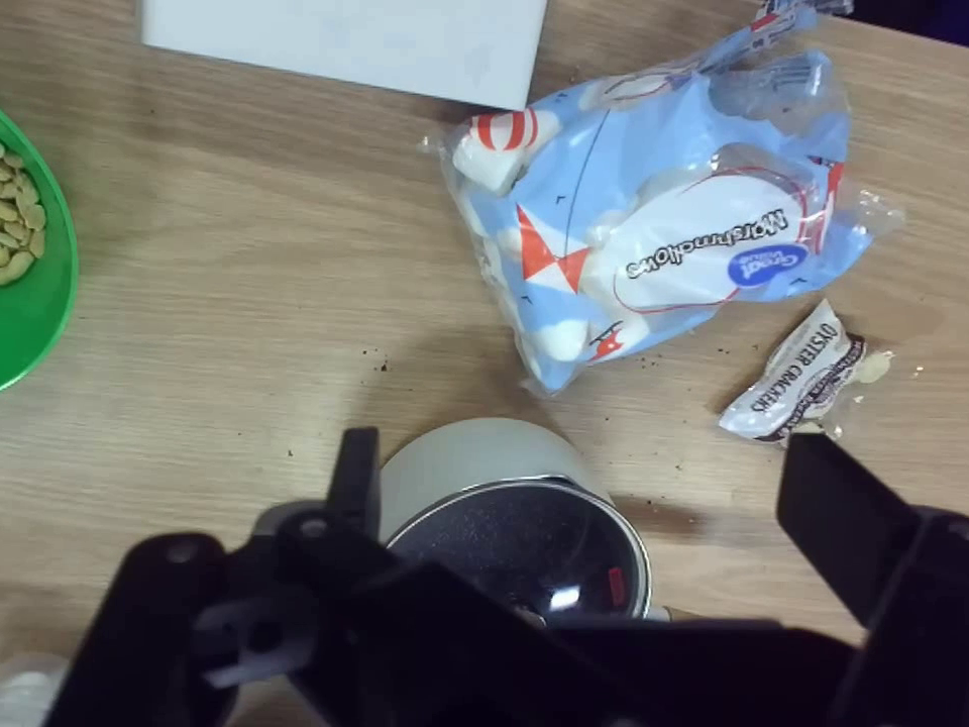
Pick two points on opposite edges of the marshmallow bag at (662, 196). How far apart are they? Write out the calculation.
True size: about 18.2 cm
Edge pixels: (481, 269), (849, 122)
Size in pixels = sqrt((849 - 481)^2 + (269 - 122)^2) = 396 px
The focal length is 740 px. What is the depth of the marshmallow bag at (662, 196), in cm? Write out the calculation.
Distance = focal length * true size / size in pixels = 740 * 18.2 / 396 = 34.0 cm
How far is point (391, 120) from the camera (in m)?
0.388
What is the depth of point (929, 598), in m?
0.092
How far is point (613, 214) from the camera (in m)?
0.348
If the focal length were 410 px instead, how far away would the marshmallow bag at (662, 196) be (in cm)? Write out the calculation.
Distance = focal length * true size / size in pixels = 410 * 18.2 / 396 = 18.8 cm
